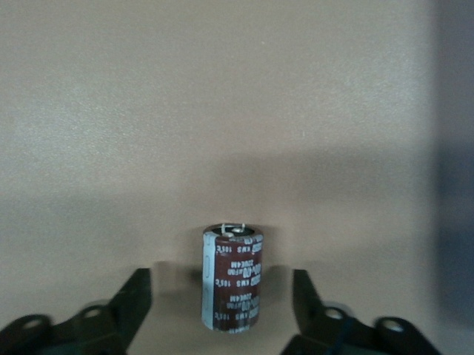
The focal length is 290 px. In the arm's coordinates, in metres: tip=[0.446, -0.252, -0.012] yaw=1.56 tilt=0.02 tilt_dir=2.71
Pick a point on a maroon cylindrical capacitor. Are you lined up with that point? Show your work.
Maroon cylindrical capacitor: at (232, 278)
Going straight down, the gripper lands at: (221, 289)
Error right in the picture ≈ 0.007 m
Error up in the picture ≈ 0.020 m
Picture right, in the arm's axes = (cos(yaw), sin(yaw)) = (cos(1.56), sin(1.56)) = (0.011, 1.000)
Picture up, in the arm's axes = (-sin(yaw), cos(yaw)) = (-1.000, 0.011)
Move = error right × picture right + error up × picture up = 0.007 × (0.011, 1.000) + 0.020 × (-1.000, 0.011) = (-0.020, 0.007) m
Target = tip + move = (0.446, -0.252) + (-0.020, 0.007) = (0.426, -0.245) m
Distance to move = √((-0.020)² + 0.007²) = 0.021 m
Lined up (within 0.02 m)? 0.021 ≥ 0.02, so no
